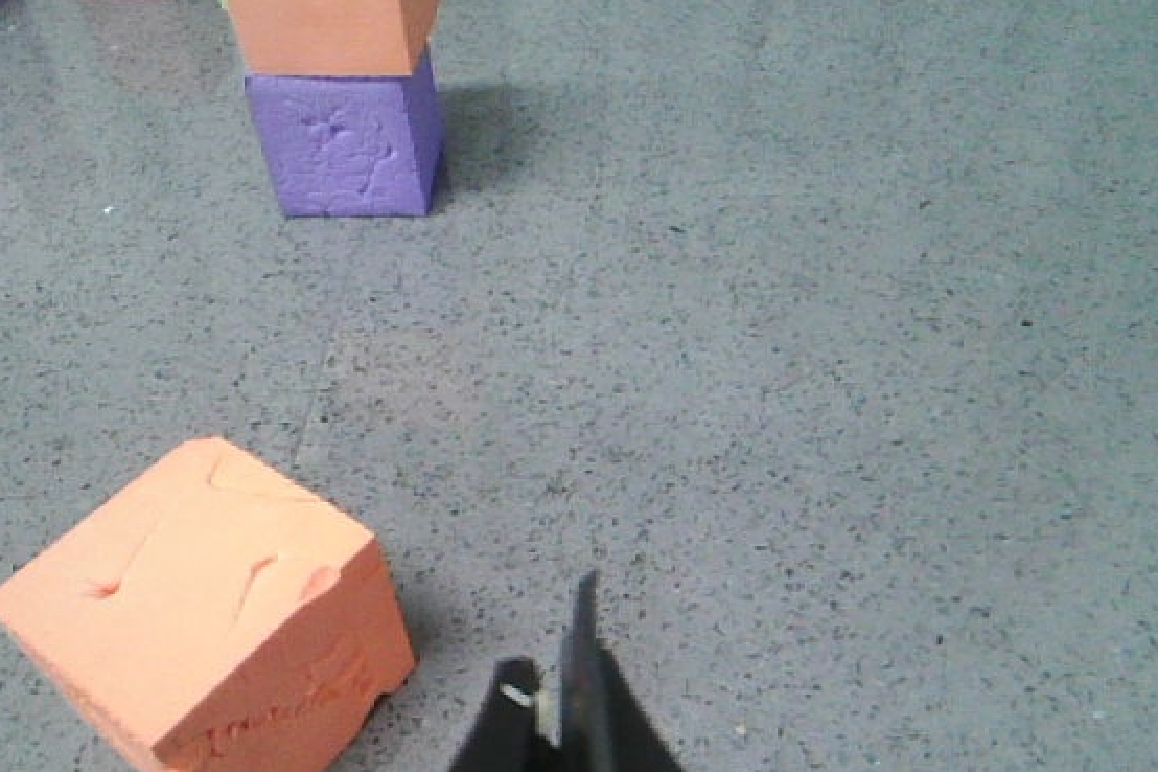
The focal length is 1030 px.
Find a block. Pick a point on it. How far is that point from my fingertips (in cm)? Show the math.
Where the fingertips would meet: pixel (565, 735), depth ≈ 11.7 cm
Block: pixel (214, 618), depth ≈ 21.7 cm
Ahead = object depth - fingertip depth = 21.7 - 11.7 = 10.0 cm
Right of the fingertips ≈ -7.1 cm
Down from the fingertips ≈ 0.3 cm
Distance = √(ahead² + right² + down²) = √(10.0² + (-7.1)² + 0.3²) = 12.3 cm
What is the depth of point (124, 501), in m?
0.24
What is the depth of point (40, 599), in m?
0.22
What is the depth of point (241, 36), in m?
0.36
